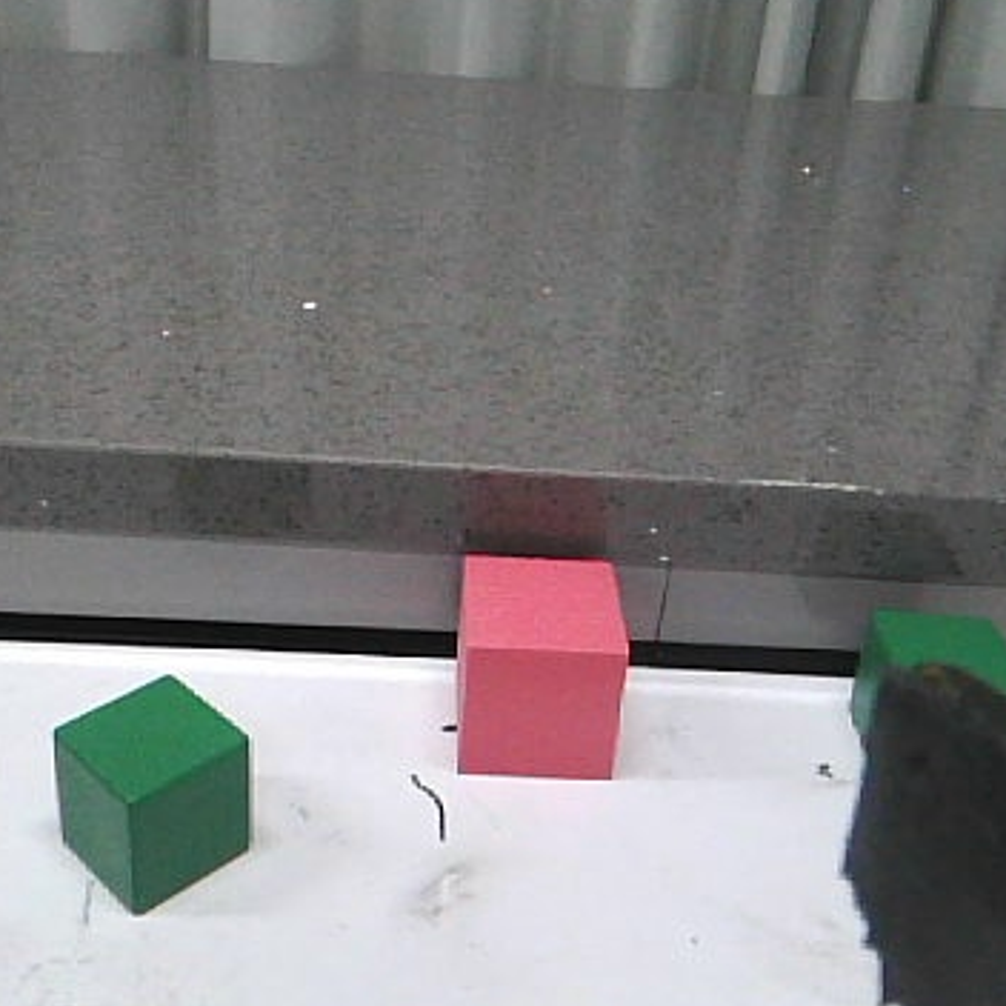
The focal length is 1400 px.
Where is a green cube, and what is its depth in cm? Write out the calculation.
Location: (150, 787)
Opposite edges: (67, 839), (248, 734)
Size in the image = √((248 − 67)² + (839 − 734)²) = 209 px
Actual size ≈ 7.2 cm
Depth = focal length × actual size / size in the image = 1400 × 7.2 / 209 = 48.2 cm
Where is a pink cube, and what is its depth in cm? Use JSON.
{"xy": [538, 661], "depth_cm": 50.7}
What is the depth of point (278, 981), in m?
0.443
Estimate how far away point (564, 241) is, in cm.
78.7
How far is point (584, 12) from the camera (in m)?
1.122
